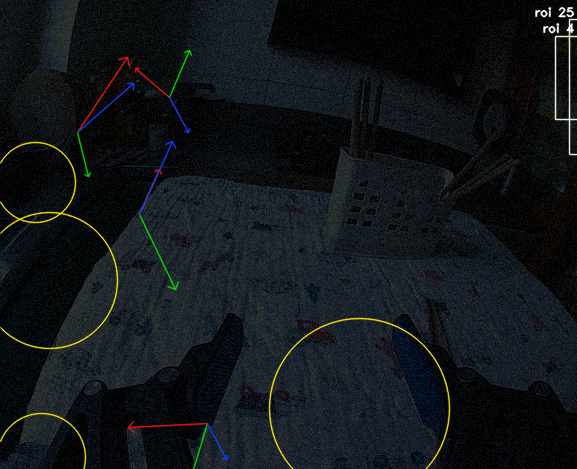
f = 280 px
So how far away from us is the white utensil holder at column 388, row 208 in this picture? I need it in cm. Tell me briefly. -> 37.0 cm.
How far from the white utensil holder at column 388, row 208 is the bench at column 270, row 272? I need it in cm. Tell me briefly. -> roughly 18.2 cm
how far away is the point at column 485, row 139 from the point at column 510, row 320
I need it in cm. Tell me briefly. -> Roughly 109.9 cm in a straight line.
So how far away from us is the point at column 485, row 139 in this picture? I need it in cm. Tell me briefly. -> About 102.6 cm.
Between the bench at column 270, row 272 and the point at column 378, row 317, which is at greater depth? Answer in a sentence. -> The farther one is the bench at column 270, row 272.
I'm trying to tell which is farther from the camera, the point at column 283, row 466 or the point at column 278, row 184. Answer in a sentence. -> It would be the point at column 278, row 184.
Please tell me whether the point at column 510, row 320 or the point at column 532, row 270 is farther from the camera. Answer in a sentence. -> The point at column 532, row 270 is the more distant one.
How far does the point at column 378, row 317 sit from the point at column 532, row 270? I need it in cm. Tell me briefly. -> Around 112.9 cm.
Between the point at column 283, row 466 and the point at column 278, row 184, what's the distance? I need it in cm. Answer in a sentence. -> It comes to 53.9 cm.
